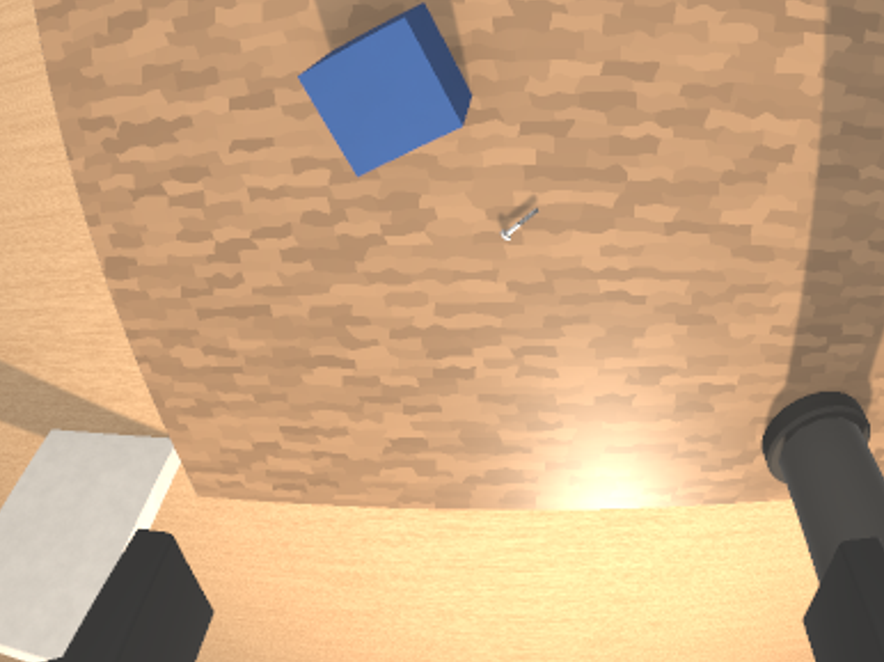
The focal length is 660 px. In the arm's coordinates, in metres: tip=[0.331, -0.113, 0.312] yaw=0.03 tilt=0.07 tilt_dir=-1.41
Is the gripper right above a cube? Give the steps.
Cube: at (388, 90)
Spot straight below the gripper: (519, 83)
Offset right in the image ≈ -0.060 m
Offset up in the image ≈ 0.013 m
Image right, in the arm's axes = (cos(yaw), sin(yaw)) = (cos(0.03), sin(0.03)) = (1.000, 0.030)
Image up, in the arm's axes = (-sin(yaw), cos(yaw)) = (-0.030, 1.000)
Move = offset right × image right + offset up × image up = -0.060 × (1.000, 0.030) + 0.013 × (-0.030, 1.000) = (-0.060, 0.011) m
Target = tip + move = (0.331, -0.113) + (-0.060, 0.011) = (0.271, -0.102) m
Distance to move = √((-0.060)² + 0.011²) = 0.061 m
Lined up (within 0.02 m)? 0.061 ≥ 0.02, so no
